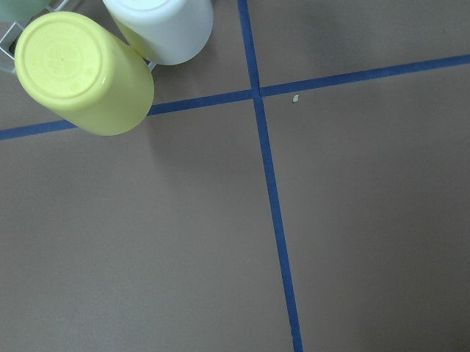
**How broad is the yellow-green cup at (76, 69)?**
~5.7 centimeters.

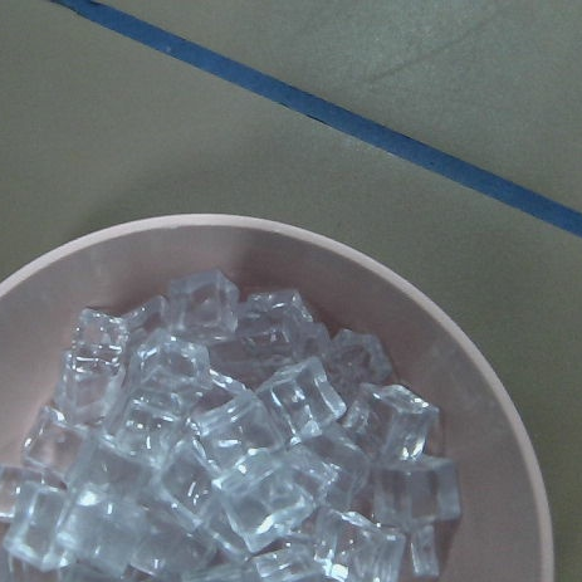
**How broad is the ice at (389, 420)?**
~2.9 centimeters.

